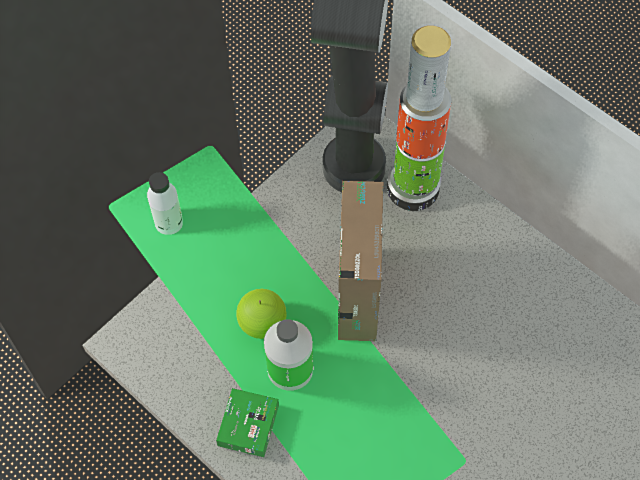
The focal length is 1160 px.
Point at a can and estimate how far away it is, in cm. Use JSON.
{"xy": [422, 128], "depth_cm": 166.9}
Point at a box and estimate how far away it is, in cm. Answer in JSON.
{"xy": [247, 422], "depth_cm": 167.5}
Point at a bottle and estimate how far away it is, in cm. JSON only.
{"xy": [289, 354], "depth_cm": 163.0}
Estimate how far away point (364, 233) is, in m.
1.61
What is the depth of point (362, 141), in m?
1.79
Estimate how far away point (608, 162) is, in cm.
175.1
